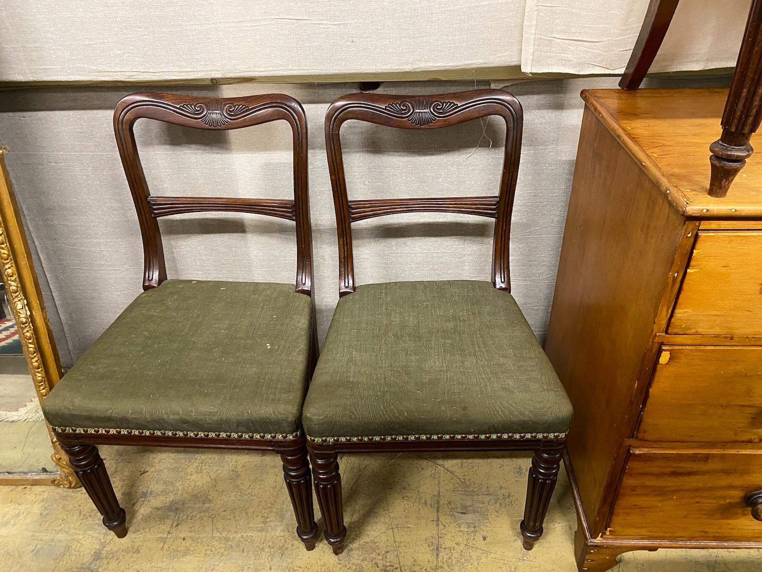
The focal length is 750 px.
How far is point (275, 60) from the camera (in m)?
1.63
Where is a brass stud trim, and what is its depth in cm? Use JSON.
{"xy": [421, 437], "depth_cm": 148.8}
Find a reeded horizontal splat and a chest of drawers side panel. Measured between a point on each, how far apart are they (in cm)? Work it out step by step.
Reeded horizontal splat: pixel (423, 206), depth ≈ 173.2 cm
Chest of drawers side panel: pixel (607, 305), depth ≈ 153.2 cm
Gap across the image ≈ 42.7 cm
Depth gap = 173.2 - 153.2 = 20.0 cm
Total distance = √(gap across the image² + depth gap²) = √(42.7² + 20.0²) = 47.2 cm
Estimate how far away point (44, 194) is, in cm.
190.9
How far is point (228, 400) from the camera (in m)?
1.50
